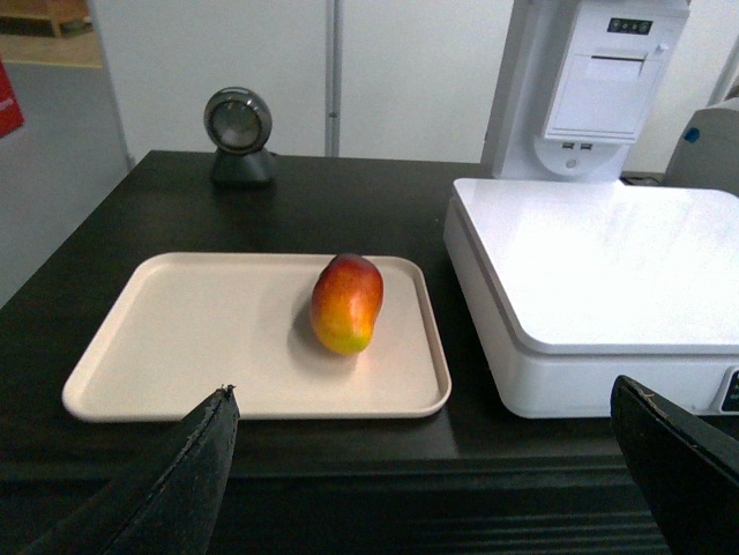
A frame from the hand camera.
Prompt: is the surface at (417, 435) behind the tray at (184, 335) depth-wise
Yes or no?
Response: no

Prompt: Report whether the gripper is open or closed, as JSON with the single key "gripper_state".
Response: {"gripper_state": "open"}

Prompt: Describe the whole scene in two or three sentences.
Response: A red and yellow mango sits on a beige tray on a dark counter, with a white machine with a flat top to its right. A rounded dark device on a stand is at the back, in front of pale panels. Two black gripper fingers reach in from the lower left and lower right.

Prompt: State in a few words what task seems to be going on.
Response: Picking up a mango, perhaps to weigh it.

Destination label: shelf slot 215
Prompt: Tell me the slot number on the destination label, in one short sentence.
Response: The slot number is 215.

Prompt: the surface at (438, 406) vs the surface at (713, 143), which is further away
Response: the surface at (713, 143)

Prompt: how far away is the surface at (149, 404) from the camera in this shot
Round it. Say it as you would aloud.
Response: thirty-six centimetres

